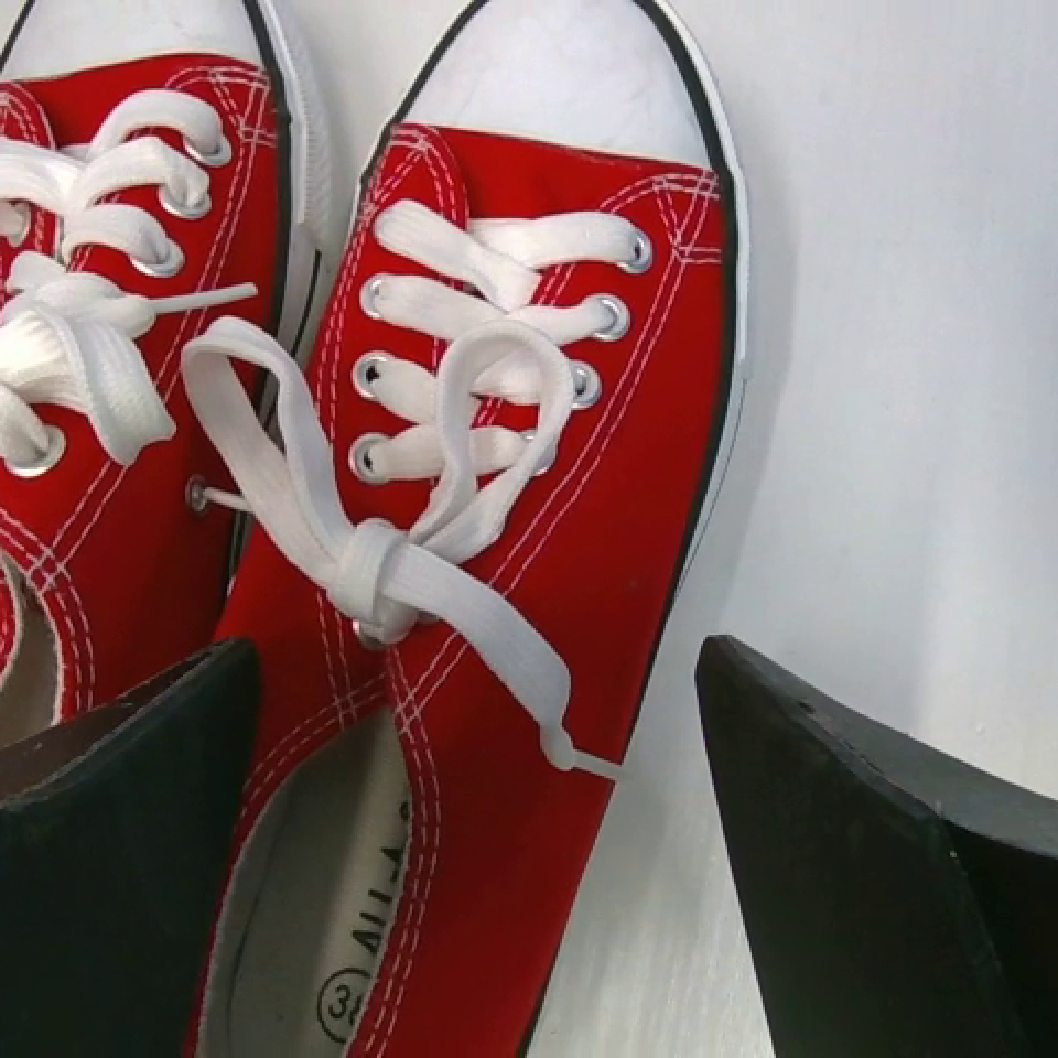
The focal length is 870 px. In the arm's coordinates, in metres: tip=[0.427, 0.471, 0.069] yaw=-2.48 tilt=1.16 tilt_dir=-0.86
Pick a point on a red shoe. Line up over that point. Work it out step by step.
Red shoe: pixel (148, 188)
Spot straight below the gripper: (476, 653)
Gap right in the image ≈ -0.063 m
Gap up in the image ≈ 0.088 m
Image right, in the arm's axes = (cos(yaw), sin(yaw)) = (cos(-2.48), sin(-2.48)) = (-0.789, -0.614)
Image up, in the arm's axes = (-sin(yaw), cos(yaw)) = (0.614, -0.789)
Move = gap right · image right + gap up · image up = -0.063 · (-0.789, -0.614) + 0.088 · (0.614, -0.789) = (0.104, -0.031) m
New position = tip + move = (0.427, 0.471) + (0.104, -0.031) = (0.531, 0.440) m
Length of the move = √(0.104² + (-0.031)²) = 0.109 m
Lined up before the move (within 0.02 m)? 0.109 ≥ 0.02, so no
